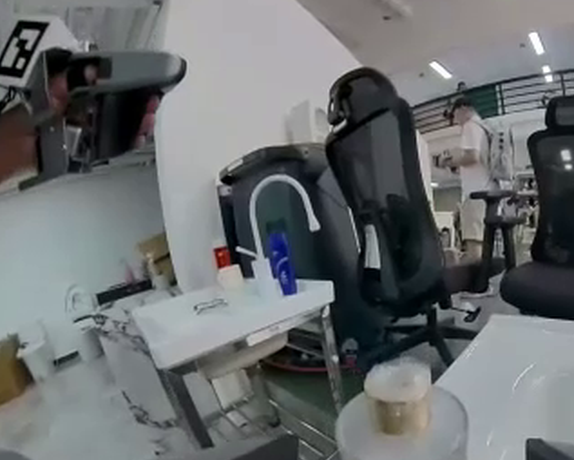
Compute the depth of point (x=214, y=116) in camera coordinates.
2376 millimetres.
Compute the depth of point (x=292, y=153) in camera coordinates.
1243 millimetres.
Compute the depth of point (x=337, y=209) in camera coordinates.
1316 millimetres.
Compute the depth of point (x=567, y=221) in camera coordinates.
671 millimetres.
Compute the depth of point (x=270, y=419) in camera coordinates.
1094 millimetres.
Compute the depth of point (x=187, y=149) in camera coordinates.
1480 millimetres.
